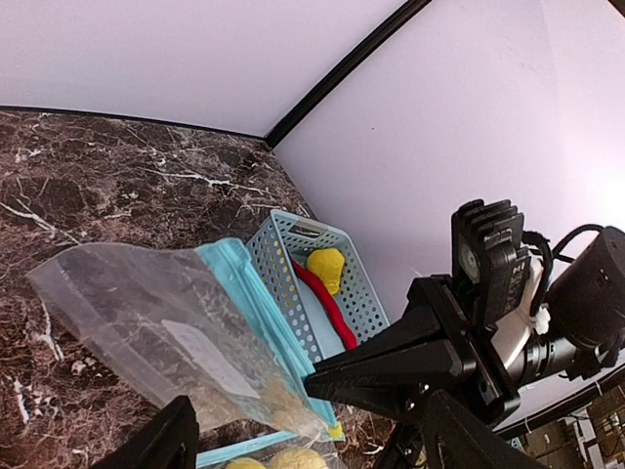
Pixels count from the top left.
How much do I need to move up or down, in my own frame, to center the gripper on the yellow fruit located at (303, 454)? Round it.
26 cm down.

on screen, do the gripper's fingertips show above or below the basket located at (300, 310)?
Below.

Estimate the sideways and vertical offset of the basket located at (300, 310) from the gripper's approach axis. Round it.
1 cm left, then 18 cm down.

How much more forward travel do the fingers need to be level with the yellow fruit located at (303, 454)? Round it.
Approximately 13 cm.

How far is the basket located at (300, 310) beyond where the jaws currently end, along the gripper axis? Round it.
Approximately 29 cm.

